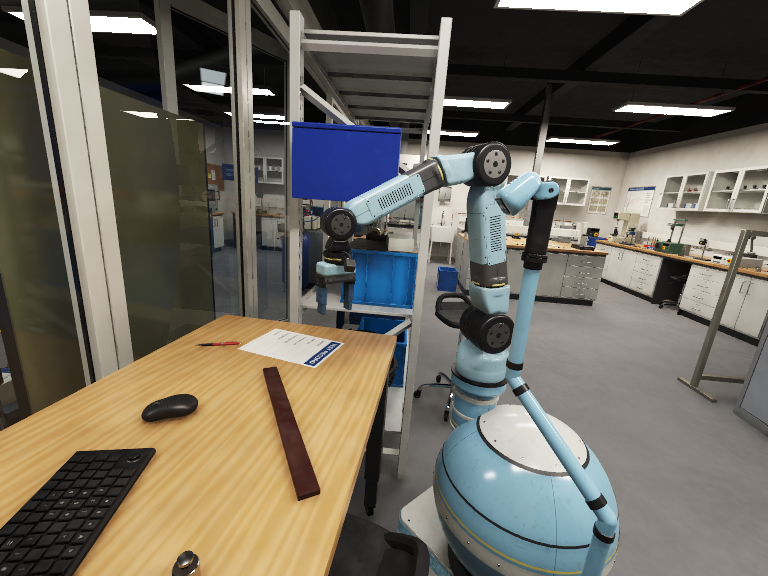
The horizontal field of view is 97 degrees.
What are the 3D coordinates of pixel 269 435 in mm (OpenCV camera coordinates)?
(-251, 324, 742)

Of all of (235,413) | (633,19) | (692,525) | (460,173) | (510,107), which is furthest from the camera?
(510,107)

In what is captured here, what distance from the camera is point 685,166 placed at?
6078 mm

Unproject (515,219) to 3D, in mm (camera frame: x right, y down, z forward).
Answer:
(3184, -1659, 8185)

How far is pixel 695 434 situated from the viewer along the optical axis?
227.7 cm

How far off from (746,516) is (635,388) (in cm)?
124.7

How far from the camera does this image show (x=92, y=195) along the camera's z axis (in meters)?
1.061

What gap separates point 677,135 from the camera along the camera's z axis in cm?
632.5

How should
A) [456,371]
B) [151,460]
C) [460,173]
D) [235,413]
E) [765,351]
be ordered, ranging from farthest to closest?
[765,351] > [456,371] > [460,173] > [235,413] > [151,460]

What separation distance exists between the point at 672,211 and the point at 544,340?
483.5 centimetres

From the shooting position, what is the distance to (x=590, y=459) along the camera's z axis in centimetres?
95.5

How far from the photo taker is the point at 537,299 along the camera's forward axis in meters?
5.327

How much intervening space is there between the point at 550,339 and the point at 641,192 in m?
5.570

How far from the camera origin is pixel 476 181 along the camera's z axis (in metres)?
0.925

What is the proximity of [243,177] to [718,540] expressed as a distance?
3.007 meters

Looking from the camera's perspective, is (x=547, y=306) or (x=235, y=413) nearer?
(x=235, y=413)

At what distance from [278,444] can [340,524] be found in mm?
223

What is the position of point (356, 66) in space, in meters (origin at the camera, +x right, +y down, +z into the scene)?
(-0.131, -1.055, 1.610)

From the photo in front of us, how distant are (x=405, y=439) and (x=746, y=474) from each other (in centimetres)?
202.4

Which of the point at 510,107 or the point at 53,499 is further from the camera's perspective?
the point at 510,107

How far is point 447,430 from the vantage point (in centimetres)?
213.4

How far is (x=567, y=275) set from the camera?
5.133m
